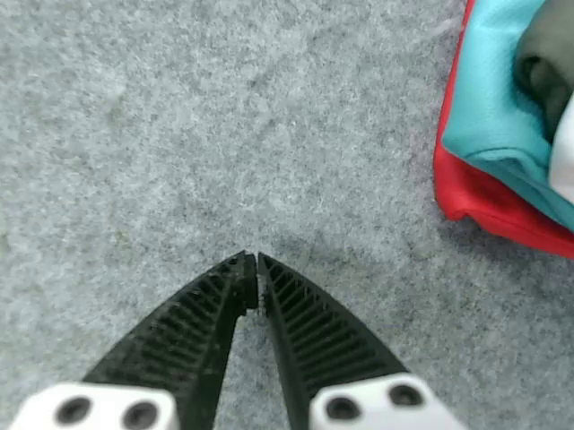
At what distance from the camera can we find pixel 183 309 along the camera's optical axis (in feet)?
0.327

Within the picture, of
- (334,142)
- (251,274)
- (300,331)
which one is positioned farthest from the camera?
(334,142)

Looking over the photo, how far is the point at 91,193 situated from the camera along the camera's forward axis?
0.131 metres

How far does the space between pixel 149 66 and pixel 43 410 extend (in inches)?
4.06

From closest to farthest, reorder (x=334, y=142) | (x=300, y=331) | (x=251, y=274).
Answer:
(x=300, y=331) → (x=251, y=274) → (x=334, y=142)

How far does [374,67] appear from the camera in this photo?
141 millimetres

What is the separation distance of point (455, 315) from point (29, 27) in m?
0.171

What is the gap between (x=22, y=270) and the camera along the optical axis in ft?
0.421

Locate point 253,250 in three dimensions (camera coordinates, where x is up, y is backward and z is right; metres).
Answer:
(-0.014, -0.136, -0.009)

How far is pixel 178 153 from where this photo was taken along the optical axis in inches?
5.27

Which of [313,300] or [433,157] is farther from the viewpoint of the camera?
[433,157]

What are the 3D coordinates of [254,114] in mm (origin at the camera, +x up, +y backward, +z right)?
(32, -137, -9)

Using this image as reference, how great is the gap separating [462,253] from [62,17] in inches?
6.11

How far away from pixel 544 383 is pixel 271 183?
121 millimetres

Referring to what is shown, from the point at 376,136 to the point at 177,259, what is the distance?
0.259 feet

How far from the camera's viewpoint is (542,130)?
0.109 meters

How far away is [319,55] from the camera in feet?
0.457

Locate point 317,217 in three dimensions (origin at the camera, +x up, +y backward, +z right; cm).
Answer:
(-0.3, -13.8, 1.2)

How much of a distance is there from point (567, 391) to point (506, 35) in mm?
126

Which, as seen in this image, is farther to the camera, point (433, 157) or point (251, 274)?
point (433, 157)

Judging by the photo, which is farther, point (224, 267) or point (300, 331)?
point (224, 267)

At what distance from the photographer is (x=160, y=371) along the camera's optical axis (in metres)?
0.084

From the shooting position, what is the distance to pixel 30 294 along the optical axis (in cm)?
12.8
